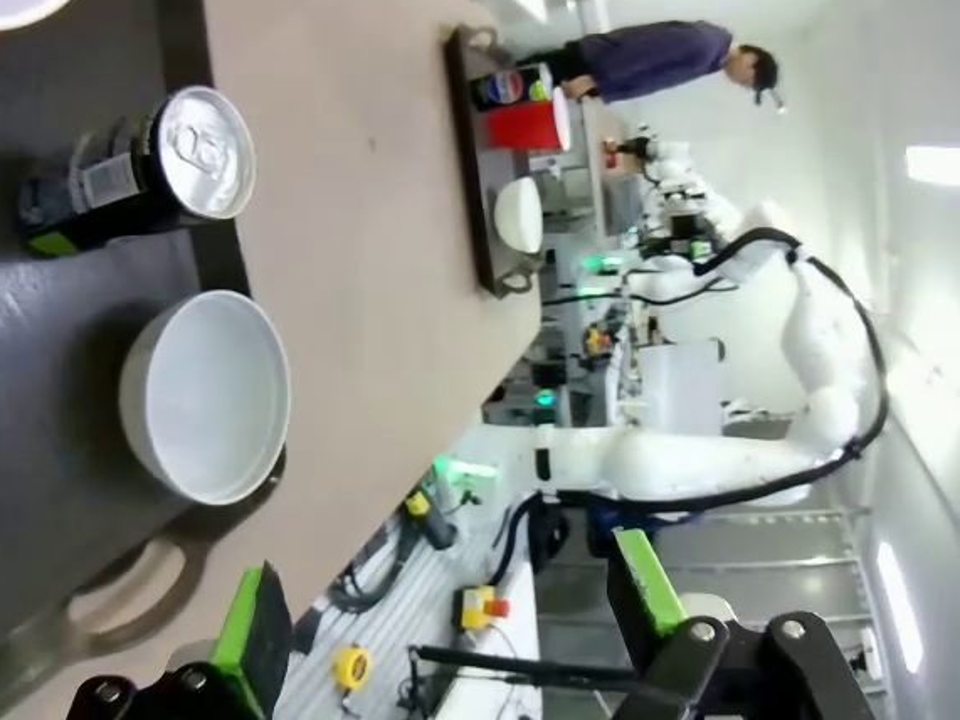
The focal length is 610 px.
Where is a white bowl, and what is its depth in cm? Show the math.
Location: (204, 384)
Endpoints: (205, 293), (205, 502)
Size in the image = 502 − 293 = 209 px
Real size ≈ 11.3 cm
Depth = focal length × real size / size in the image = 610 × 11.3 / 209 = 33.0 cm
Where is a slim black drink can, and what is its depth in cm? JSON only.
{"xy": [174, 169], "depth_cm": 20.0}
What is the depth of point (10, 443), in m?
0.244
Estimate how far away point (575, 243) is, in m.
2.221
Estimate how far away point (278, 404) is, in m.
0.357
